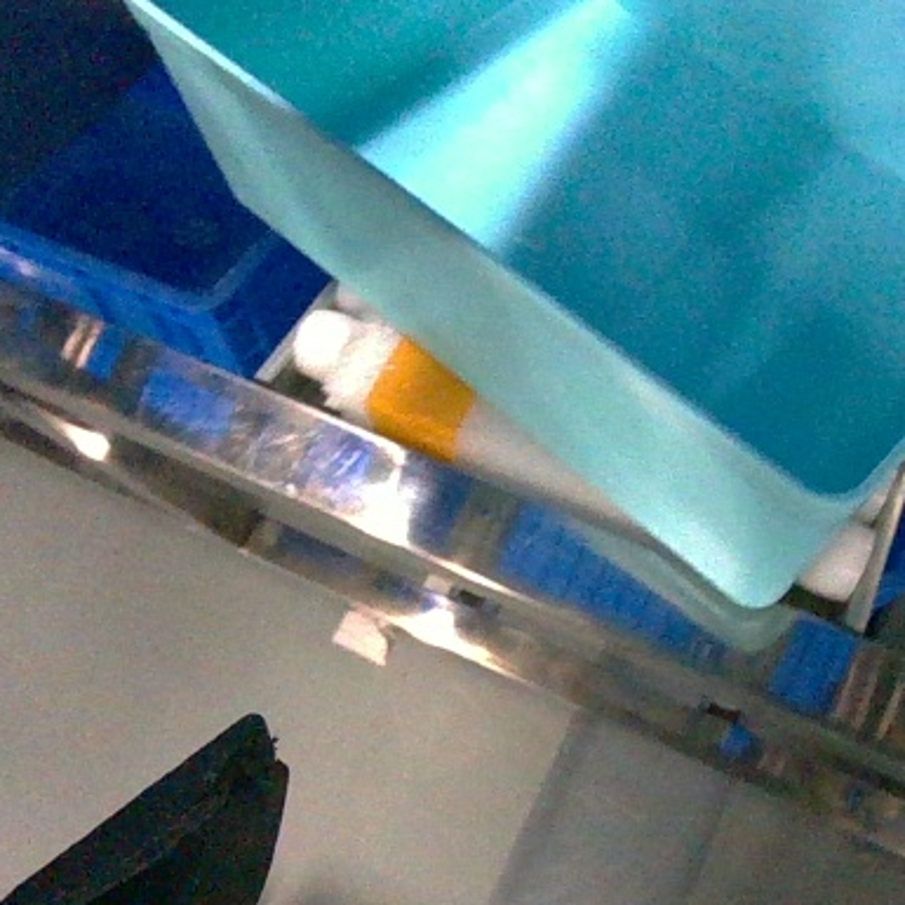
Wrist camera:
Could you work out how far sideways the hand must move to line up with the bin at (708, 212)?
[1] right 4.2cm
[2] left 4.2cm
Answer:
[1]
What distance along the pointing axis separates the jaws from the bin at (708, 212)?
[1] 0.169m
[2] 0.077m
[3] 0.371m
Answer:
[3]
